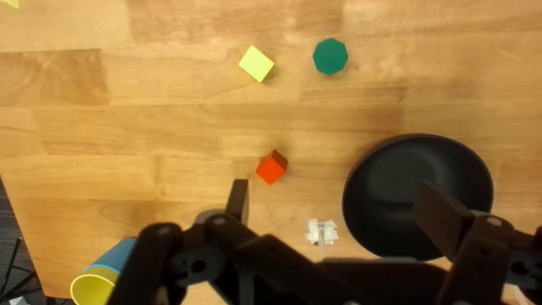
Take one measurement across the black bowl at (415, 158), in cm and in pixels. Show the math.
True span ≈ 16.9 cm
Edges: (361, 244), (466, 146)
Span in the image = √((466 - 361)² + (244 - 146)²) = 144 px
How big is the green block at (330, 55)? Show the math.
True span ≈ 3.8 cm
Edges: (325, 39), (336, 72)
Span in the image = √((336 - 325)² + (72 - 39)²) = 35 px
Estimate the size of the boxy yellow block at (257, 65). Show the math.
True span ≈ 3.4 cm
Edges: (245, 54), (267, 73)
Span in the image = √((267 - 245)² + (73 - 54)²) = 29 px
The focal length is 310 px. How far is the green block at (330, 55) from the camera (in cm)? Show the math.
Distance from the camera = focal length × true span / span in the image = 310 × 3.8 / 35 = 33.7 cm
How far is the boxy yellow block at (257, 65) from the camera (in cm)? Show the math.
Distance from the camera = focal length × true span / span in the image = 310 × 3.4 / 29 = 36.3 cm
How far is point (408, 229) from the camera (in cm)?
42.6
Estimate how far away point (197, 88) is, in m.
0.421
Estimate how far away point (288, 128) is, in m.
0.424
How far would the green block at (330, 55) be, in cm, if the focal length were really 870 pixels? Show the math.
Distance from the camera = focal length × true span / span in the image = 870 × 3.8 / 35 = 94.5 cm
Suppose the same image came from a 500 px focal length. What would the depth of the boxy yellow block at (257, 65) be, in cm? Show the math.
Distance from the camera = focal length × true span / span in the image = 500 × 3.4 / 29 = 58.6 cm
